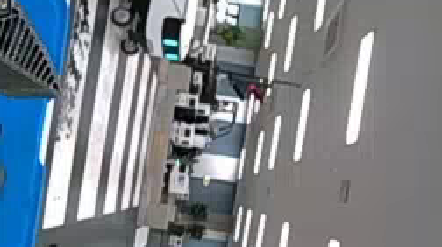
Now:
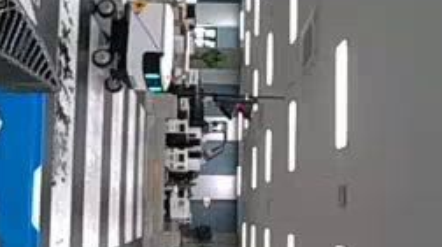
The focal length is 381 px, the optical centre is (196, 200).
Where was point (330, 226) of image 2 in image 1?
[328, 221]
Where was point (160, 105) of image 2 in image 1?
[173, 77]
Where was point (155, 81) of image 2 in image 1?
[172, 49]
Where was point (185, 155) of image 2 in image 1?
[191, 130]
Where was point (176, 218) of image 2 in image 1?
[174, 192]
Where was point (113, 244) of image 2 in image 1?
[109, 209]
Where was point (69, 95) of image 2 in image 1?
[83, 50]
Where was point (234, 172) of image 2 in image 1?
[237, 155]
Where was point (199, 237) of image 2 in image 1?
[194, 214]
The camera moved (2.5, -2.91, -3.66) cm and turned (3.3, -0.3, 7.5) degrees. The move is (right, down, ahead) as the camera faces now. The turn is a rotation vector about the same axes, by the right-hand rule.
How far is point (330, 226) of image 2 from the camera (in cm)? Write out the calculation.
Match in image 1: (328, 221)
Lens distortion: small
With the camera's turn undone = (328, 221) rotated by (-3.3, 0.3, -7.5) degrees = (334, 225)
Parallax in x = 334 - 330 = 4 px, too small to triangulate
Depth by eye: about 491.9 cm
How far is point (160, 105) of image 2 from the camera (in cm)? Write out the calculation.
Match in image 1: (173, 77)
Lens distortion: small
With the camera's turn undone = (173, 77) rotated by (-3.3, 0.3, -7.5) degrees = (161, 105)
Parallax in x = 161 - 160 = 1 px, too small to triangulate
Depth by eye: about 724.4 cm
